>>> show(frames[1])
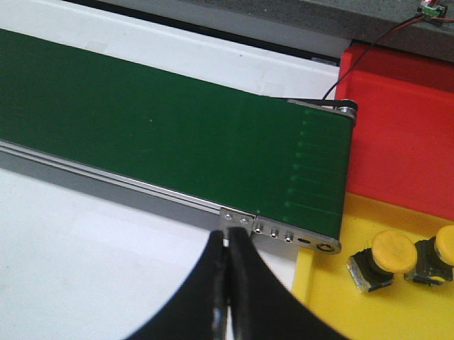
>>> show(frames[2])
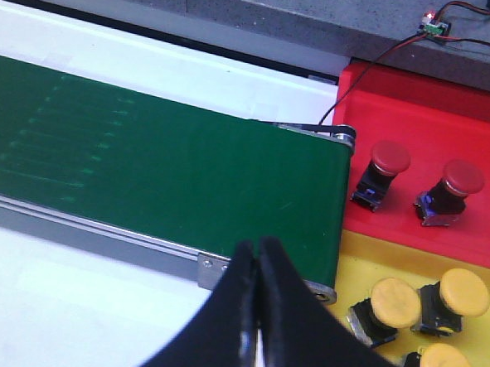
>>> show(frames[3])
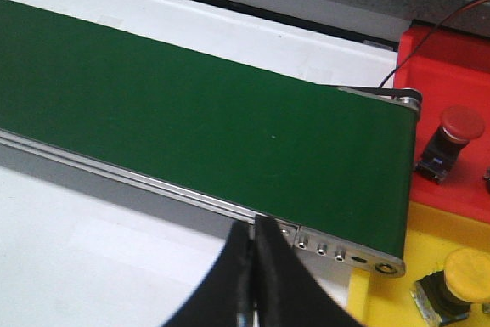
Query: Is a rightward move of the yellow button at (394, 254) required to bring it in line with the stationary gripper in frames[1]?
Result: no
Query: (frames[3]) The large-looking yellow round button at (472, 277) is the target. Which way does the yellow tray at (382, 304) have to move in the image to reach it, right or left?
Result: right
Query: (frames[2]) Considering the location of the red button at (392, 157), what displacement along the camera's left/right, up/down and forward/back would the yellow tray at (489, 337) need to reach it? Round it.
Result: 3 inches to the left; 6 inches up; 1 inch forward
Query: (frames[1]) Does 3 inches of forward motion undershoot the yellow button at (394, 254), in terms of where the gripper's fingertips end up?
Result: yes
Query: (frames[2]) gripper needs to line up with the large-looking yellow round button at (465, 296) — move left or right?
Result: right
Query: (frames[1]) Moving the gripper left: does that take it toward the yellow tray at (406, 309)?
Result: no
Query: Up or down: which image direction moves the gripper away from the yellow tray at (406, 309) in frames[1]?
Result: up
